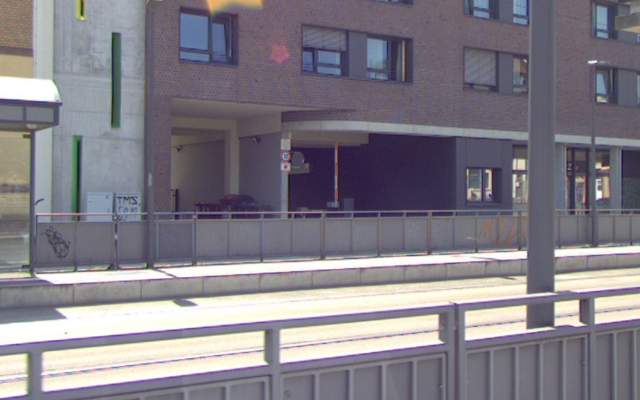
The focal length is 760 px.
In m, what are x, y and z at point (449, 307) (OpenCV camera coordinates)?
(1.80, 1.46, 10.75)

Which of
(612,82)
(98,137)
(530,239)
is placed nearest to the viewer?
(530,239)

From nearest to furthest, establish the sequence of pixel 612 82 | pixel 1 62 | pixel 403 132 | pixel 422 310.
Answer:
pixel 422 310 → pixel 1 62 → pixel 403 132 → pixel 612 82

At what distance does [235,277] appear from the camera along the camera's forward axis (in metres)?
12.1

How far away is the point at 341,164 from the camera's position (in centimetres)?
3729

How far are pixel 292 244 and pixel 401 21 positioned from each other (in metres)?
15.8

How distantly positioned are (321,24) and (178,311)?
60.7ft

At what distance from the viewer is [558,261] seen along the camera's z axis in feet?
53.6

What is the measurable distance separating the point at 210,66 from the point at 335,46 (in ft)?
17.0

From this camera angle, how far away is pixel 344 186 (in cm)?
3703

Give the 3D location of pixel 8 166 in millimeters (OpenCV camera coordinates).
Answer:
(-8930, -903, 21504)

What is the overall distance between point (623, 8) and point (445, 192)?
25.2m

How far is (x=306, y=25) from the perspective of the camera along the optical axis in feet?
88.2

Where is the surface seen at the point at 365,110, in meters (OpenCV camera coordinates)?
(1.67, -3.19, 28.04)

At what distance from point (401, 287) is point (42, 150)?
13.3 metres

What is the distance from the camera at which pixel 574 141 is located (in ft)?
119

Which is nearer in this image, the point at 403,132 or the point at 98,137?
the point at 98,137

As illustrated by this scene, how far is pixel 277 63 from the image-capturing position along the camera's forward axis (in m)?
26.0

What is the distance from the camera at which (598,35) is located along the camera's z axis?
35.0 m

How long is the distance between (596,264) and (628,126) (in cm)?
2160

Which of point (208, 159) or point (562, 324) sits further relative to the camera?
point (208, 159)

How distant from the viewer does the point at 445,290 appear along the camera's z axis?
1277cm

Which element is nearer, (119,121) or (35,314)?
(35,314)
